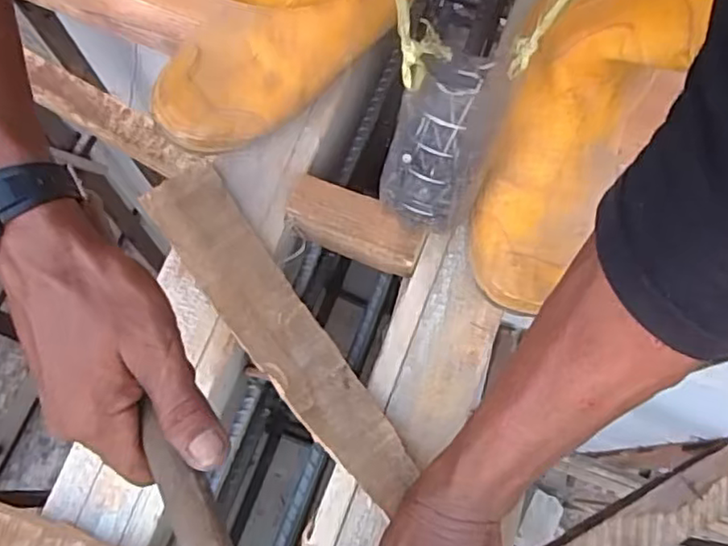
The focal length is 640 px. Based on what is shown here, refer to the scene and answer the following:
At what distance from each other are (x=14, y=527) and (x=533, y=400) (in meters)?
0.318

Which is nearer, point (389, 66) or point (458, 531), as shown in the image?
point (458, 531)

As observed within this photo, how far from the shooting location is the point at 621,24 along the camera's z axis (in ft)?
1.177

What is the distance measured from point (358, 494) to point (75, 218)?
0.249m

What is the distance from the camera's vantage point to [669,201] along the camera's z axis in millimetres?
251

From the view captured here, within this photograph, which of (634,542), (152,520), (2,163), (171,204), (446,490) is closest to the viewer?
(2,163)

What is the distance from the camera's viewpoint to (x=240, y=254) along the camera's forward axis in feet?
1.452

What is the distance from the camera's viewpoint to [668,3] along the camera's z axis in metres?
0.338

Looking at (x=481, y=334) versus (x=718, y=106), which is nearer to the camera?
(x=718, y=106)

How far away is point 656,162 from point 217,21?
824mm

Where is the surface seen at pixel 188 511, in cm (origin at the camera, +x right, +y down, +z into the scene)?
(-7.9, 10.8, 28.8)

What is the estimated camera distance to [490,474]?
1.080ft

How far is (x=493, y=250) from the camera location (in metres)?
0.431

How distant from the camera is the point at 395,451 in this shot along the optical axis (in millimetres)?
408

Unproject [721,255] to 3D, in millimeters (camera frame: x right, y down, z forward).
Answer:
(132, -6, 234)

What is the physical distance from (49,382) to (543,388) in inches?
9.13

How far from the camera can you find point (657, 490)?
2.468ft

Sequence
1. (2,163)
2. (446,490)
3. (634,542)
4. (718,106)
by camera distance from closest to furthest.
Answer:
(718,106) < (2,163) < (446,490) < (634,542)

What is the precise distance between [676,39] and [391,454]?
0.290 m

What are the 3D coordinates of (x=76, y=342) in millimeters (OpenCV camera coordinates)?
(-130, 31, 287)

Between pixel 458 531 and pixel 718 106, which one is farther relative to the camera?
pixel 458 531

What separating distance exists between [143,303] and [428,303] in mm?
221

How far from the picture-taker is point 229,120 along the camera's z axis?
0.451 meters
